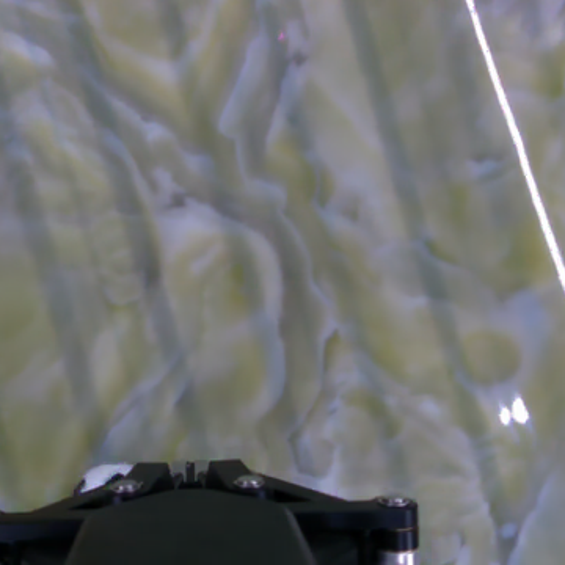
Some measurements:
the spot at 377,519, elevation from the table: 175 mm.
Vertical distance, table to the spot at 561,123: 0 mm.
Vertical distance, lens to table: 296 mm.
